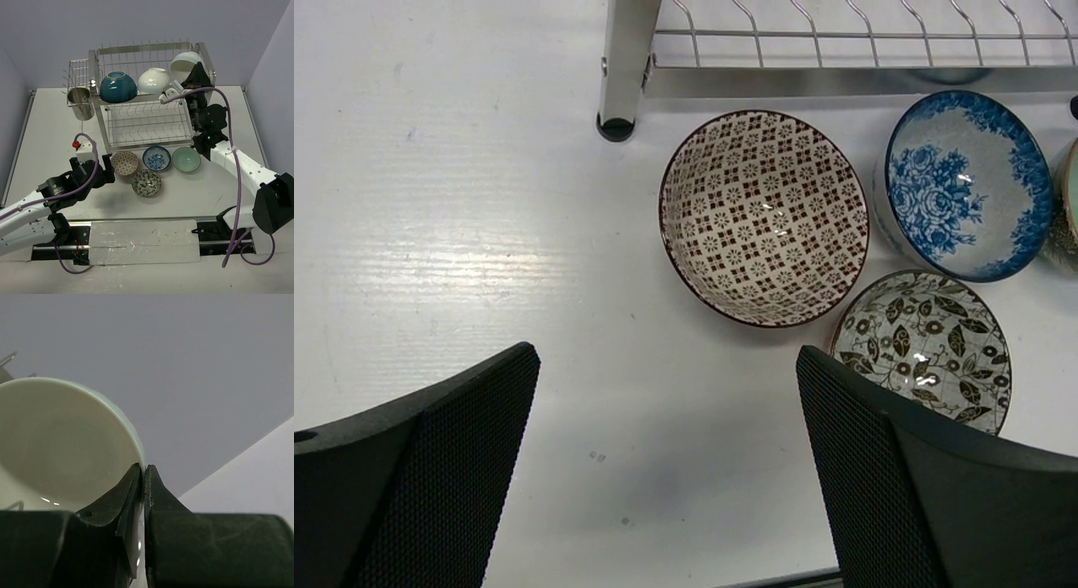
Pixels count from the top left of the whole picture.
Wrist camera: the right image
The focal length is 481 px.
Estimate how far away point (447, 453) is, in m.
0.095
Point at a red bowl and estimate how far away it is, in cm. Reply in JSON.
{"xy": [766, 217], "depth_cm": 29.5}
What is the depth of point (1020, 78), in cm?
30.3
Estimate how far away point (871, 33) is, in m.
0.334
